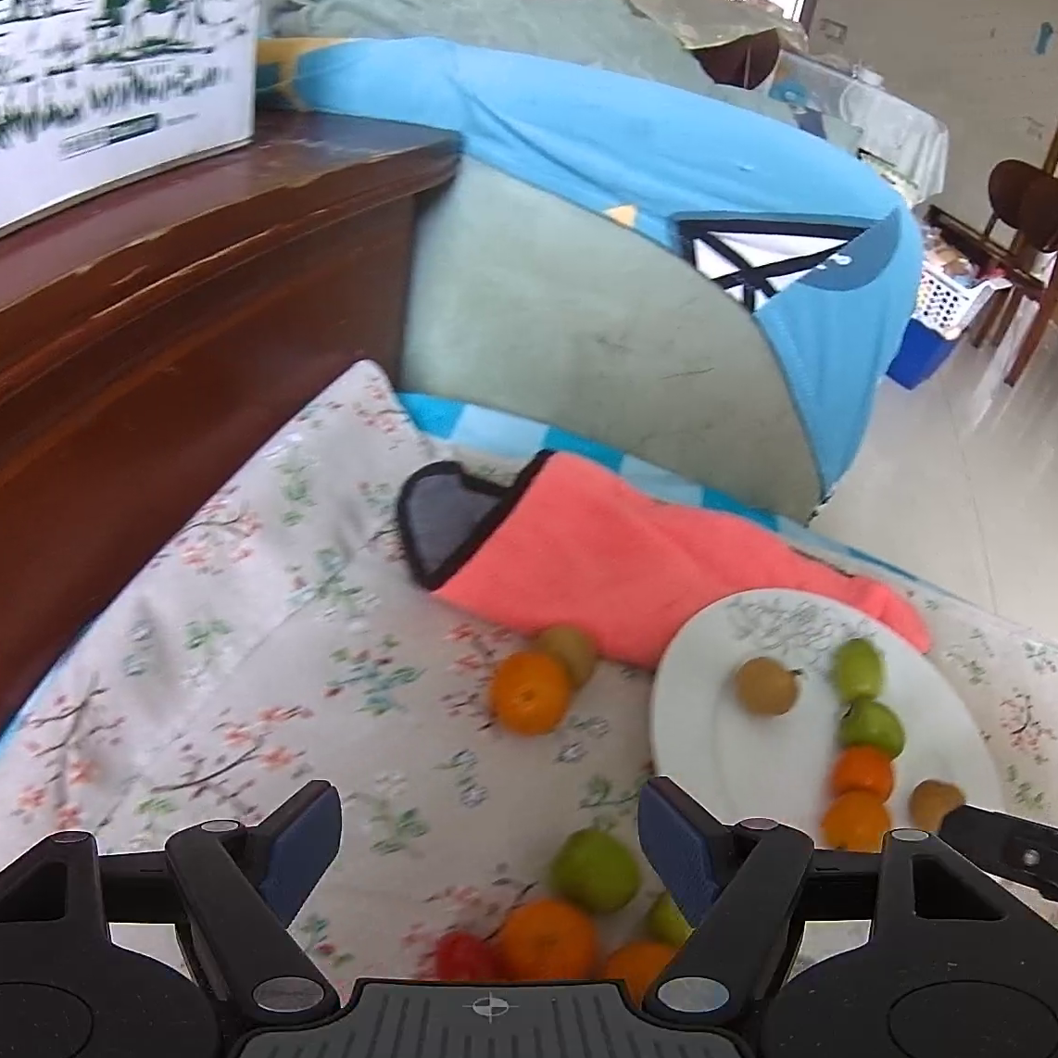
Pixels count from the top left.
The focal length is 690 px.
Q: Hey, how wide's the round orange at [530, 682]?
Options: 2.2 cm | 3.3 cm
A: 3.3 cm
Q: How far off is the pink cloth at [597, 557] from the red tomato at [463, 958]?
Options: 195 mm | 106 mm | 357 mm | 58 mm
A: 195 mm
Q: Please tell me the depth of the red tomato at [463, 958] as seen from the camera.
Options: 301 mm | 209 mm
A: 209 mm
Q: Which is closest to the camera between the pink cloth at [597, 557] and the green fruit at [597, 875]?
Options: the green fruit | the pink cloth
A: the green fruit
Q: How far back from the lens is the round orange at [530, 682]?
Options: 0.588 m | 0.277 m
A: 0.277 m
